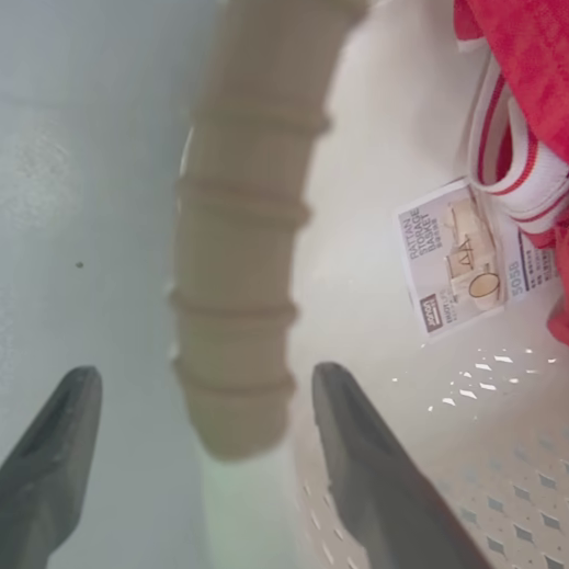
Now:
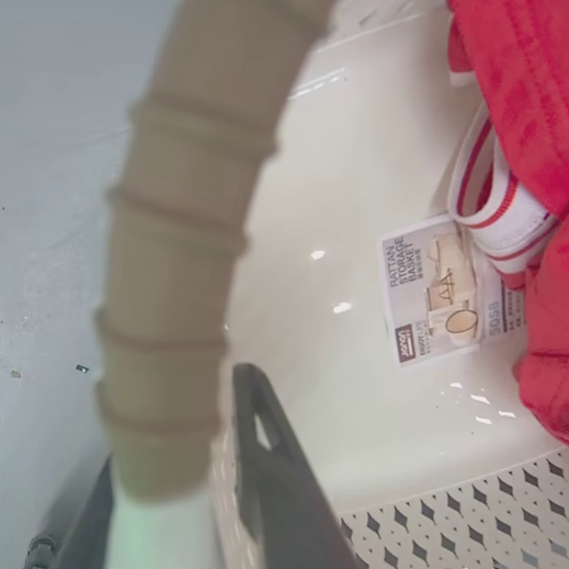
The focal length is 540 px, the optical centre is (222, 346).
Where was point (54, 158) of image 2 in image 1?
out of view
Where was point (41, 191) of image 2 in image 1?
out of view
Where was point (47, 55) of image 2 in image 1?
out of view
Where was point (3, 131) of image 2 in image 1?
out of view
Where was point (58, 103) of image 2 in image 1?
out of view
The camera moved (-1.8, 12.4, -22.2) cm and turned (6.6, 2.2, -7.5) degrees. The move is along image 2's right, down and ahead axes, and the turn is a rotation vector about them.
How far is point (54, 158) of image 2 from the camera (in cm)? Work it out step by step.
In image 1: out of view, so can't triangulate
Depth ≈ 40.3 cm
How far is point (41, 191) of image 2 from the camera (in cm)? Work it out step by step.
In image 1: out of view, so can't triangulate
Depth ≈ 40.5 cm
